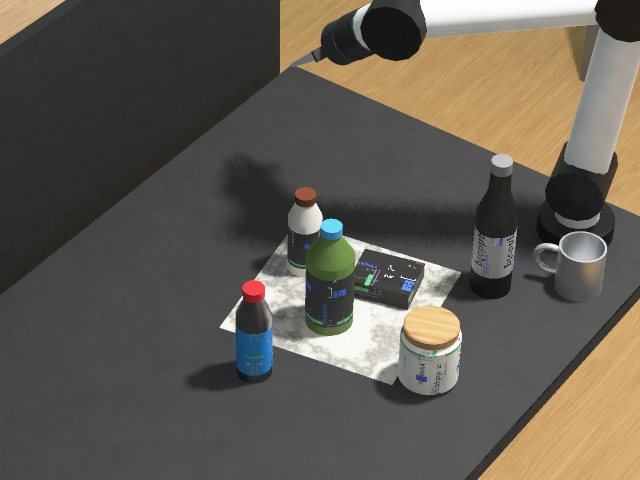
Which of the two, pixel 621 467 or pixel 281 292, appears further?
pixel 621 467

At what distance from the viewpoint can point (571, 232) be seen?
2932mm

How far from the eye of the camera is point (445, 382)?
108.87 inches

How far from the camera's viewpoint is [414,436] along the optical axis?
272.2 centimetres

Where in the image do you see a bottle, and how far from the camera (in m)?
(302,229), 2.903 m

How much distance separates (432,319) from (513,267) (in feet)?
0.92

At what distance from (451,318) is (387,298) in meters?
0.18

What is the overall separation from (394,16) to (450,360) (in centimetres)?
47.0

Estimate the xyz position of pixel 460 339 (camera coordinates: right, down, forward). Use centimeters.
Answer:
(19.0, 13.4, 274.8)

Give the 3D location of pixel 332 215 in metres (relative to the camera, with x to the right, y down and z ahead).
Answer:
(0.019, -0.037, 3.069)

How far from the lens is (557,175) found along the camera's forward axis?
2932 millimetres

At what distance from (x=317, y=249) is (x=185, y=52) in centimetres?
50.3

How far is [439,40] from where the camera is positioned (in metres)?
4.82

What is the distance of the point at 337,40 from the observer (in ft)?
9.41

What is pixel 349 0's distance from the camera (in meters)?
4.94

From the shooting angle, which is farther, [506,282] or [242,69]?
[242,69]

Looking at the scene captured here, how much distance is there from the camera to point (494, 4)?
2.75 metres

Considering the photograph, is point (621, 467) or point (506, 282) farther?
point (621, 467)
